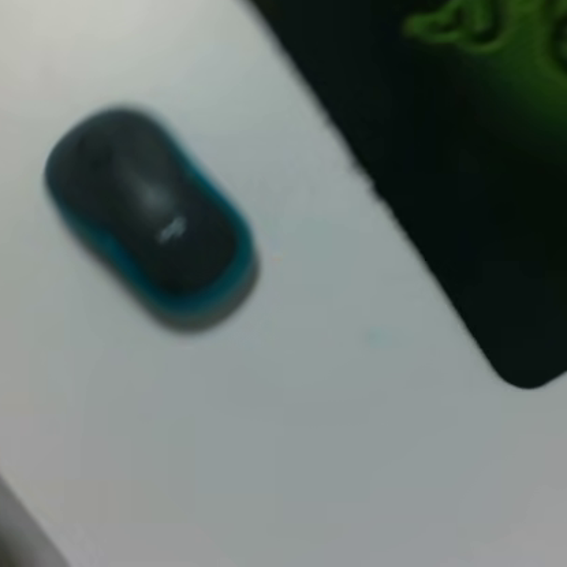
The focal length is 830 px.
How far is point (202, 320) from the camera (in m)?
0.362
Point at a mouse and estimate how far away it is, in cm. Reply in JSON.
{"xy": [123, 183], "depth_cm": 33.0}
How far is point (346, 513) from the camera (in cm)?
35.6
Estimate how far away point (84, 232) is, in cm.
33.7
